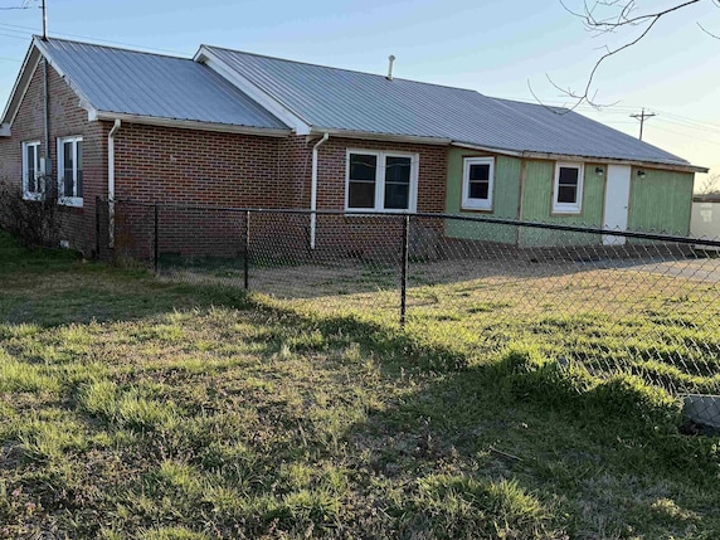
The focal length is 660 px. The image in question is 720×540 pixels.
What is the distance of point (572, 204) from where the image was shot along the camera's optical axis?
1598cm

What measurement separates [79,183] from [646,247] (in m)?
14.2

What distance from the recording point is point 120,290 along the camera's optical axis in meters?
9.21

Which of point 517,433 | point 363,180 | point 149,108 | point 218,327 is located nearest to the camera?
point 517,433

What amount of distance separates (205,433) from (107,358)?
2091 mm

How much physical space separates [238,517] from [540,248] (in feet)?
41.8

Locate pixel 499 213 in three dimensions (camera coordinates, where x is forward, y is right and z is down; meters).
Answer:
(14.93, 3.16, -1.29)

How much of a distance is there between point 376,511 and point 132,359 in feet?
10.6

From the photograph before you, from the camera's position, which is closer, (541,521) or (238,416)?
(541,521)

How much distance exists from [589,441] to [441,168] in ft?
40.3

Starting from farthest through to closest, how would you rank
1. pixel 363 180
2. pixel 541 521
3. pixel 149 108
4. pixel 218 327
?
pixel 363 180 → pixel 149 108 → pixel 218 327 → pixel 541 521

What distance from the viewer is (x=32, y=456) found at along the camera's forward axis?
371 centimetres

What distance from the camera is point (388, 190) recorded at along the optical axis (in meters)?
15.2

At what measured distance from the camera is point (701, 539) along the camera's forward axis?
2.98 metres

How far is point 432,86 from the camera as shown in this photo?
20652mm

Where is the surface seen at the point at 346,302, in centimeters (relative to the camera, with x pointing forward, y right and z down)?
(845, -17, 42)

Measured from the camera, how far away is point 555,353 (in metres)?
5.68

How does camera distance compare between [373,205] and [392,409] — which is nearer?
[392,409]

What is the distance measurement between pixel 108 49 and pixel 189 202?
16.9 ft

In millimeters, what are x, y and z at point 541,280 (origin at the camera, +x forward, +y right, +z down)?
(11111, 3078, 169)

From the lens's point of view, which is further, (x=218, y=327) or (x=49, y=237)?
(x=49, y=237)

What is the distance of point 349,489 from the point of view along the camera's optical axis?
11.2 feet

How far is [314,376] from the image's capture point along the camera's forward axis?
17.1 feet
